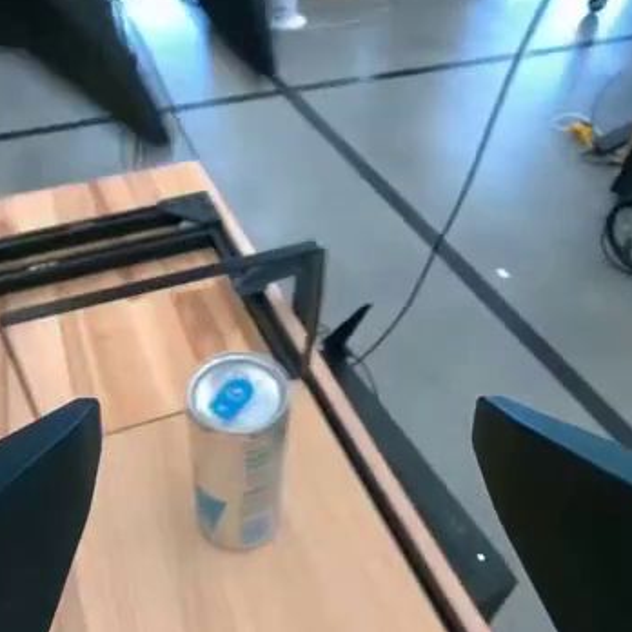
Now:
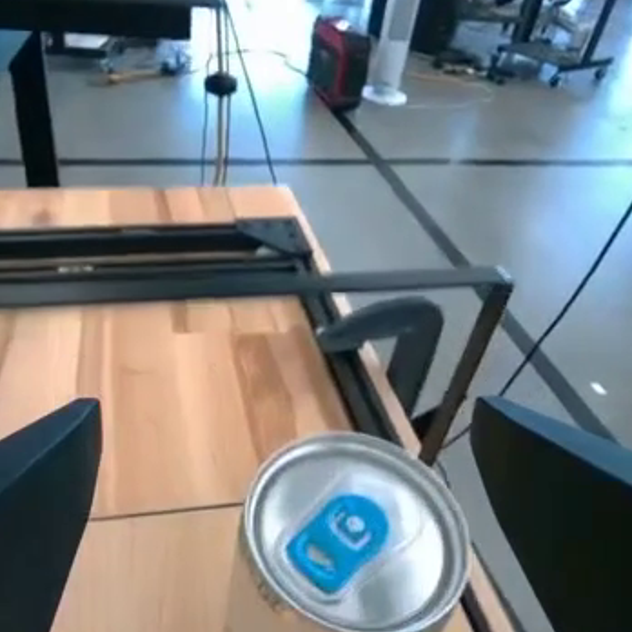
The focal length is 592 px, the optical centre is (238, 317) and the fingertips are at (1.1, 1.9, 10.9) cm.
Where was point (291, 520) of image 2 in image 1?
[210, 397]
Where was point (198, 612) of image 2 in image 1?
[178, 471]
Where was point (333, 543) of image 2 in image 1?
[228, 401]
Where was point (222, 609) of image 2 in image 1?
[190, 465]
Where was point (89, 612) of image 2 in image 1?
[114, 485]
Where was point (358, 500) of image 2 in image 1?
[238, 381]
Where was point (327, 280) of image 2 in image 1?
[237, 243]
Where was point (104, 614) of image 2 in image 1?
[123, 484]
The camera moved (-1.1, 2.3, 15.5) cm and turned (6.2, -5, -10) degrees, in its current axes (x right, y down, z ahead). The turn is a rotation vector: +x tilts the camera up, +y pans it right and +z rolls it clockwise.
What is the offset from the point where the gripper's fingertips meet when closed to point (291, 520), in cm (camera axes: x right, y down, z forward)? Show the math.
Same point in image 1: (210, 397)
Lens distortion: small
Corrected for the turn = (210, 397) rotated by (-6.2, 5, 10) degrees = (242, 461)
Disparity in y = 461 - 520 = -59 px
Pixels from centre = 461 - 317 = 144 px
Depth = (focal length · move down - pixels from centre · move ahead) / disparity = (592 · 2.3 - 144 · 15.5) / (-59) = (1361.6 - 2232) / (-59) = -870.4 / (-59) = 14.8 cm
Right of the camera = (x - centre x) · depth / focal length = (291 - 238) · 14.8 / 592 = 1.3 cm
Down from the camera = (y - centre y) · depth / focal length = (520 - 317) · 14.8 / 592 = 5.1 cm
Offset = (right, down, depth) - fingertips = (1.3, 5.1, 14.8) - (1.1, 1.9, 10.9) = (0.2, 3.2, 3.9) cm
Between the fingers? no
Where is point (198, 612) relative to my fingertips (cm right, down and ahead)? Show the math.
Same point in image 1: (178, 471)
Lens distortion: small
Corrected for the turn = (178, 471) rotated by (-6.2, 5, 10) degrees = (196, 531)
Disparity in y = 531 - 612 = -81 px
Pixels from centre = 531 - 317 = 214 px
Depth = (focal length · move down - pixels from centre · move ahead) / disparity = (592 · 2.3 - 214 · 15.5) / (-81) = (1361.6 - 3317) / (-81) = -1955.4 / (-81) = 24.1 cm
Right of the camera = (x - centre x) · depth / focal length = (198 - 238) · 24.1 / 592 = -1.6 cm
Down from the camera = (y - centre y) · depth / focal length = (612 - 317) · 24.1 / 592 = 12.0 cm
Offset = (right, down, depth) - fingertips = (-1.6, 12.0, 24.1) - (1.1, 1.9, 10.9) = (-2.7, 10.1, 13.2) cm
Between the fingers? no
